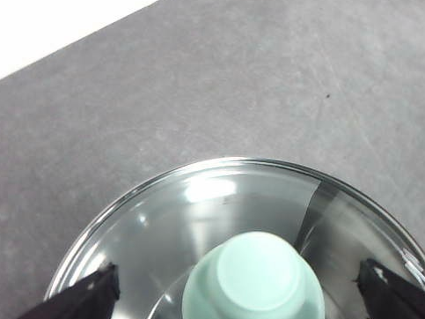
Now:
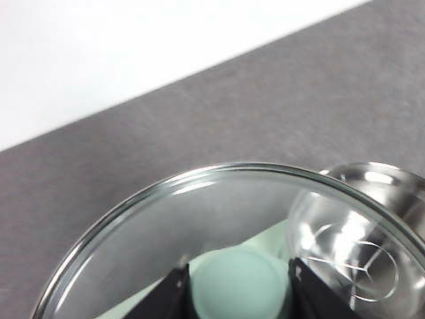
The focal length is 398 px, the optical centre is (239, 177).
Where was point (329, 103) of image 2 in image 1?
[198, 88]
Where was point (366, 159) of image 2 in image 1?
[254, 154]
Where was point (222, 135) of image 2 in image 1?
[41, 158]
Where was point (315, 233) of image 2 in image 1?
moved
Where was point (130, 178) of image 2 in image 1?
out of view
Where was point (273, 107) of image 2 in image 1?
[119, 105]
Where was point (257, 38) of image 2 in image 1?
[92, 19]
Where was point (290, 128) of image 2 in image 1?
[146, 130]
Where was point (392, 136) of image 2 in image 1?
[285, 116]
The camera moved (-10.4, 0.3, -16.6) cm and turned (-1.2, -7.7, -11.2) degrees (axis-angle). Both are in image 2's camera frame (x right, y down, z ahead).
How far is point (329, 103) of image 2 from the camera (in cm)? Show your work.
In image 1: (198, 88)
Lens distortion: small
Corrected for the turn = (198, 88) rotated by (1.2, 7.7, 11.2) degrees = (270, 78)
Parallax in x = 270 - 329 = -59 px
Pixels from centre = 270 - 239 = 31 px
Depth = (focal length * move right - pixels from centre * move ahead) / parallax = (398 * (-10.4) - 31 * (-16.6)) / (-59) = (-4139.2 - (-514.6)) / (-59) = -3624.6 / (-59) = 61.4 cm
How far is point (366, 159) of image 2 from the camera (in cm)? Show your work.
In image 1: (254, 154)
Lens distortion: small
Corrected for the turn = (254, 154) rotated by (1.2, 7.7, 11.2) degrees = (313, 154)
Parallax in x = 313 - 366 = -53 px
Pixels from centre = 313 - 239 = 74 px
Depth = (focal length * move right - pixels from centre * move ahead) / parallax = (398 * (-10.4) - 74 * (-16.6)) / (-53) = (-4139.2 - (-1228.4)) / (-53) = -2910.8 / (-53) = 54.9 cm
